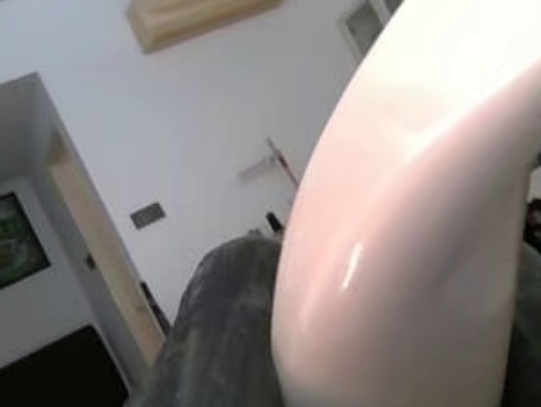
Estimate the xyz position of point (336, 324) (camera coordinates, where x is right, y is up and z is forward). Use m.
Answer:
(0.005, -0.010, 0.058)

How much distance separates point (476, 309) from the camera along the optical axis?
57mm

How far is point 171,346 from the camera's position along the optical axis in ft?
0.220

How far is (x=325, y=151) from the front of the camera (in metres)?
0.065

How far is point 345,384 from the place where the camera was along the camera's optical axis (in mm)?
59

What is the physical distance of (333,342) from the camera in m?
0.058

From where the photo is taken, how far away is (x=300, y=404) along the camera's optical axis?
0.061 meters

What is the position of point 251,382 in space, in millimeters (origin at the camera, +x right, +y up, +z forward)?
(-2, -16, 61)

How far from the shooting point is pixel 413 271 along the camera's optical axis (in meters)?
0.055

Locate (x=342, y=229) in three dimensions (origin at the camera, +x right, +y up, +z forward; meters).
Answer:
(0.006, -0.002, 0.058)

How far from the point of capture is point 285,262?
63mm

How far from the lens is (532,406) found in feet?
0.205
